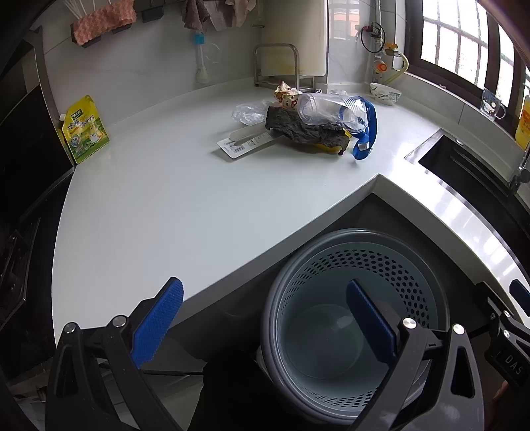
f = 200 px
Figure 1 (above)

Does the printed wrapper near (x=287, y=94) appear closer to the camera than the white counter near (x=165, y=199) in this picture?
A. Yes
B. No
B. No

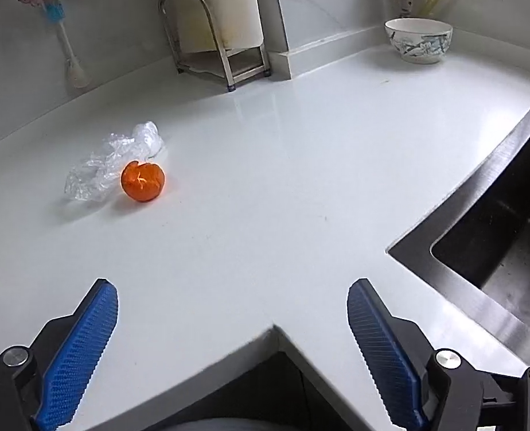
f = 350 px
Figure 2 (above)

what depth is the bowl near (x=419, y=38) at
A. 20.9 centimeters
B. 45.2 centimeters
B. 45.2 centimeters

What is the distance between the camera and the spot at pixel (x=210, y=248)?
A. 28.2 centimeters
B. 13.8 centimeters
A. 28.2 centimeters

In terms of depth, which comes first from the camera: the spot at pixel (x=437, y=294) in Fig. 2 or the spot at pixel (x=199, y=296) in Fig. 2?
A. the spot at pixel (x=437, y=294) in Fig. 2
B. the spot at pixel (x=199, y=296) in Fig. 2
A. the spot at pixel (x=437, y=294) in Fig. 2

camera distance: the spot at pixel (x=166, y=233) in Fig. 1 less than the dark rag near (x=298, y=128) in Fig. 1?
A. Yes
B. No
A. Yes

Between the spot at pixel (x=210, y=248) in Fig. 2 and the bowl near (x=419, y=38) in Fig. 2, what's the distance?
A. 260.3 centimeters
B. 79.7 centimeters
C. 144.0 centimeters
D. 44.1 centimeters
D. 44.1 centimeters

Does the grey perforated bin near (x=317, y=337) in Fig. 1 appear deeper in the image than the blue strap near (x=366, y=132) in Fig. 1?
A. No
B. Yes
B. Yes

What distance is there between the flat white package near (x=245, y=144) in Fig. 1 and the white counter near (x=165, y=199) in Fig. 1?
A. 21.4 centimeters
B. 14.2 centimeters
B. 14.2 centimeters

